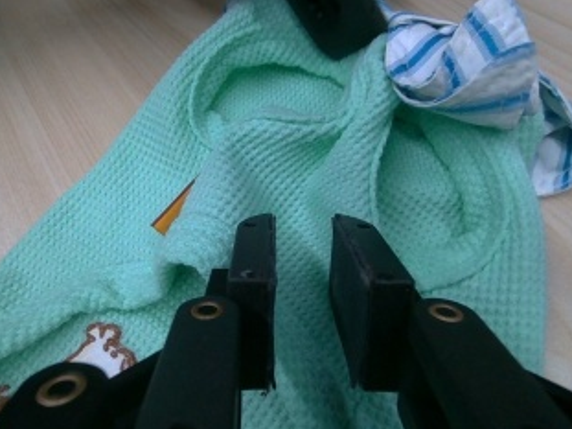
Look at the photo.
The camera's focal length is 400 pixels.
how much farther the green knit at 102,238 is than the spot at pixel 337,321: 1.9 inches
how much farther the spot at pixel 148,159 is than the spot at pixel 304,122: 1.0 inches
how much farther the spot at pixel 422,190 is than the spot at pixel 184,324: 2.4 inches
the spot at pixel 221,57 z-depth: 5.9 inches
viewer distance to the spot at pixel 168,192: 5.3 inches
